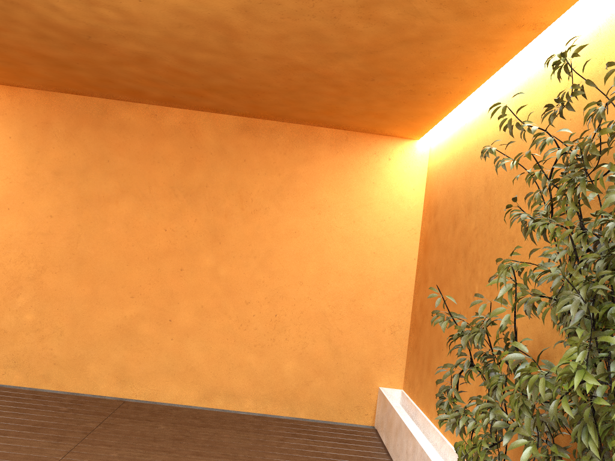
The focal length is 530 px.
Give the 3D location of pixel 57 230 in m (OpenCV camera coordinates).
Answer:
(-2.54, 0.00, 5.41)

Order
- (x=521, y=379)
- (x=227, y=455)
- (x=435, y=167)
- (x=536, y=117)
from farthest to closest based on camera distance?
(x=435, y=167) → (x=227, y=455) → (x=536, y=117) → (x=521, y=379)

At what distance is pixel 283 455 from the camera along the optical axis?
169 inches

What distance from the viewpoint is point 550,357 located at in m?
2.65

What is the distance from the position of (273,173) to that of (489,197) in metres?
2.45

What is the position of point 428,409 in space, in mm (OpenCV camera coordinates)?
(1029, 1519, 4529)

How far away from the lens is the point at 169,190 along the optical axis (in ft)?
18.0

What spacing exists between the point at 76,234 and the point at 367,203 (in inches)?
118

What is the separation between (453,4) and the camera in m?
2.74

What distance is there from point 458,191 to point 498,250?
1.09m

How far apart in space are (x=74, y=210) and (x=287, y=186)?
2.18m

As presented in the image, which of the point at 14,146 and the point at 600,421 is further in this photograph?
the point at 14,146

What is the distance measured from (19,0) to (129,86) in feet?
5.27

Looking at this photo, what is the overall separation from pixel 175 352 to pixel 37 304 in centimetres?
147

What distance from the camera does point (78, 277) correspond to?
17.7 ft

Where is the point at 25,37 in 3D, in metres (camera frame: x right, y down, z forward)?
(-2.11, -1.45, 3.99)

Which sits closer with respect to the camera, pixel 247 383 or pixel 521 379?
pixel 521 379

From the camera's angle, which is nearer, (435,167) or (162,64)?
(162,64)

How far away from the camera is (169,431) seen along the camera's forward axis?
4.54m

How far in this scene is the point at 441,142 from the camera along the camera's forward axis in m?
5.17

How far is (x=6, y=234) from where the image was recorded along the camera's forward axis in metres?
5.39

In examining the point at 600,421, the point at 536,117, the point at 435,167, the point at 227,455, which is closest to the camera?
the point at 600,421

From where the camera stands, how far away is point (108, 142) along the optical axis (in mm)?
5478
